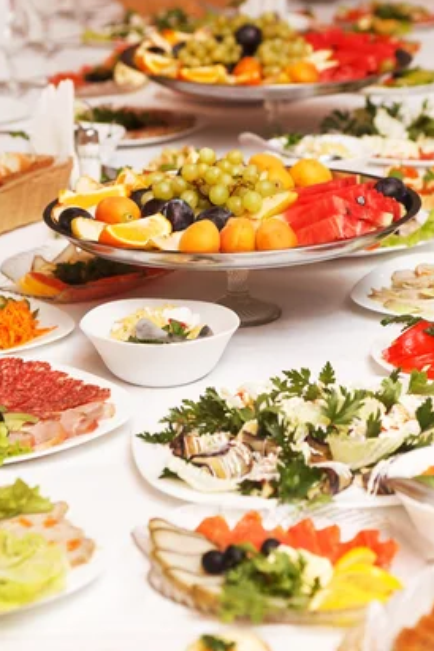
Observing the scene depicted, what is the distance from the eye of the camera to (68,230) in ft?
7.72

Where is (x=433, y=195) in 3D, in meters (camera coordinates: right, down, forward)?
(0.47, -0.28, 3.10)

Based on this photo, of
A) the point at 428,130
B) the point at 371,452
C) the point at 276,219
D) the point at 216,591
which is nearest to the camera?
the point at 216,591

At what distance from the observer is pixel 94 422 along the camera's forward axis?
1966mm

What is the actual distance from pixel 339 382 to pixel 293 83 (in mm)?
1592

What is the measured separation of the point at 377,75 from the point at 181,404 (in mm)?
1776

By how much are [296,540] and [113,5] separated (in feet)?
15.7

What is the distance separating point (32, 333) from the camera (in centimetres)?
236

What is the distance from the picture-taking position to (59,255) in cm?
266

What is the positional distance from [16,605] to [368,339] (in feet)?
3.31

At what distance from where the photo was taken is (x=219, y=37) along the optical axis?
12.3 feet

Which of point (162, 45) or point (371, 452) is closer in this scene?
point (371, 452)

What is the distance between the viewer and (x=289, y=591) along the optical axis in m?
1.49

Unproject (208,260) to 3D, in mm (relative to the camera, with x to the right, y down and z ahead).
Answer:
(-14, -102, 2239)

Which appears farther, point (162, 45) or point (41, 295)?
point (162, 45)

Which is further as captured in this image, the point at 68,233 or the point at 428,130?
the point at 428,130

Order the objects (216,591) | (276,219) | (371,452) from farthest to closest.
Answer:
(276,219) > (371,452) > (216,591)

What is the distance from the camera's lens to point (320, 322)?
8.07 ft

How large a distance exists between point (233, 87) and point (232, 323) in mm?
1455

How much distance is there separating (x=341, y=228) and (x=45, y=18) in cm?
270

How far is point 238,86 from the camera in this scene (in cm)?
354

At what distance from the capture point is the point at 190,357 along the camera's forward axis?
214cm

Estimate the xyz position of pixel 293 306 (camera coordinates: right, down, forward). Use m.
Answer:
(0.14, -0.03, 2.54)
